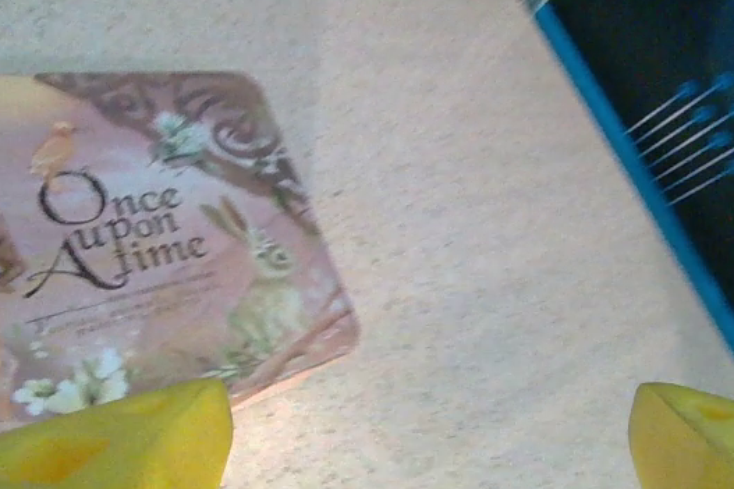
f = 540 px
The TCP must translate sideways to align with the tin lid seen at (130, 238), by 136 millimeters left.
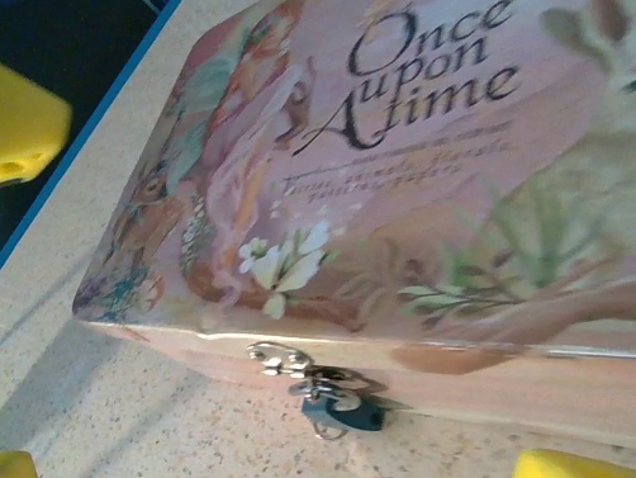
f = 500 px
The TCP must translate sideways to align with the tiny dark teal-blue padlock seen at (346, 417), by 29 millimeters right.
